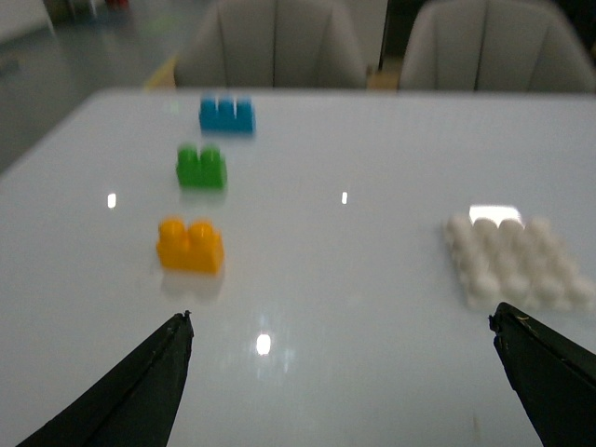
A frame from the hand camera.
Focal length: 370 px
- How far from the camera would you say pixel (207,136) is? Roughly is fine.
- The depth is 672 mm.
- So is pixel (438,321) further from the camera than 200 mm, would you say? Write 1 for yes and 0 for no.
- 1
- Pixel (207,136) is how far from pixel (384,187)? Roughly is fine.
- That's roughly 334 mm.
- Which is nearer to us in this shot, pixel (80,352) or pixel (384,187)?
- Pixel (80,352), it seems.
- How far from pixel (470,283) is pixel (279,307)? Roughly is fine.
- I'd say 202 mm.
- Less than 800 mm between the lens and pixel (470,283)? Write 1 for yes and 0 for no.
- 1
